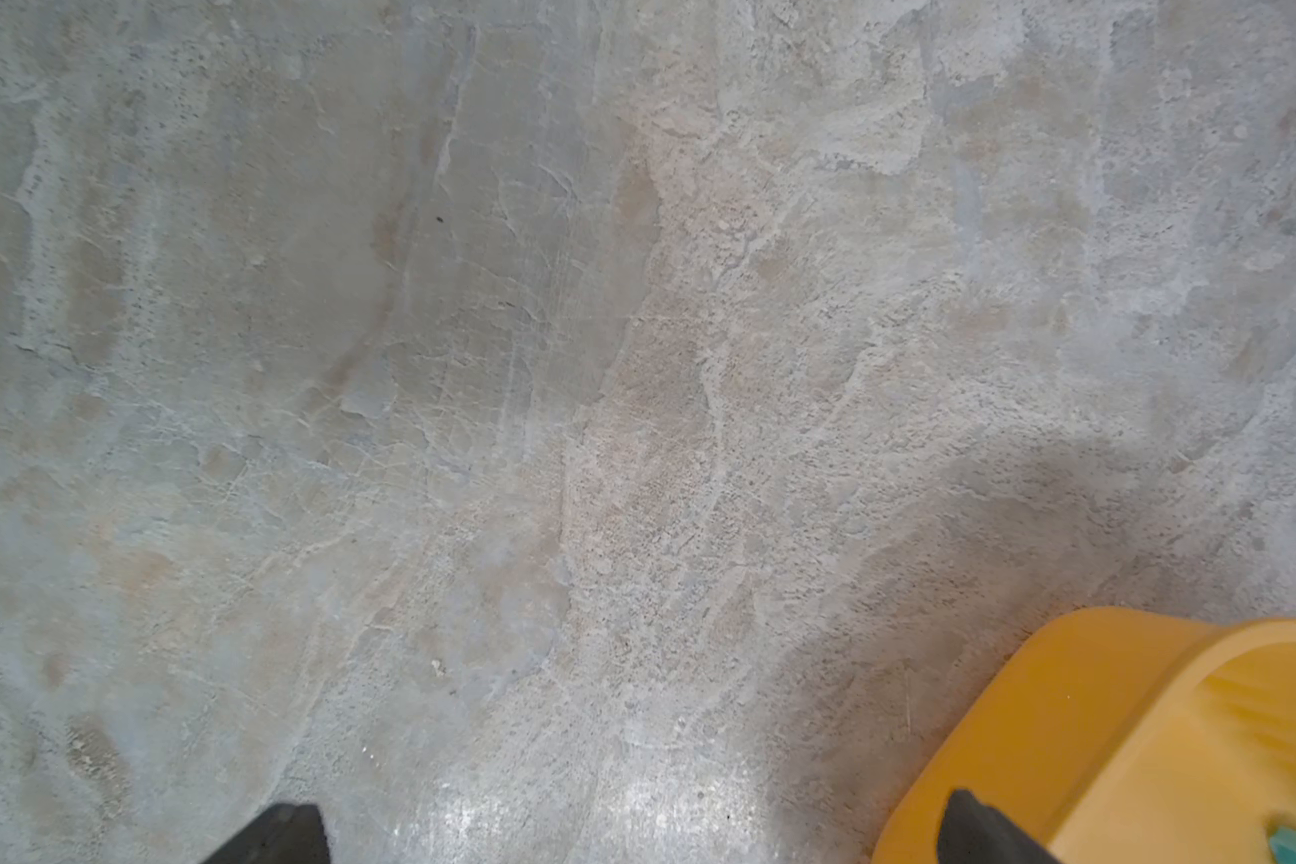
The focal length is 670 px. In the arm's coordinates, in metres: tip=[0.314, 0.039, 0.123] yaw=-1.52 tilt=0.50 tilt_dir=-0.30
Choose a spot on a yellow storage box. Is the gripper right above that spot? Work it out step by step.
Yellow storage box: at (1238, 704)
Where the gripper would land: (572, 620)
Gap right in the image ≈ 0.224 m
Gap up in the image ≈ -0.032 m
Image right, in the arm's axes = (cos(yaw), sin(yaw)) = (cos(-1.52), sin(-1.52)) = (0.051, -0.999)
Image up, in the arm's axes = (-sin(yaw), cos(yaw)) = (0.999, 0.051)
Move = gap right × image right + gap up × image up = 0.224 × (0.051, -0.999) + (-0.032) × (0.999, 0.051) = (-0.021, -0.225) m
Target = tip + move = (0.314, 0.039) + (-0.021, -0.225) = (0.293, -0.186) m
Length of the move = √((-0.021)² + (-0.225)²) = 0.226 m
Lined up (within 0.02 m)? 0.226 ≥ 0.02, so no
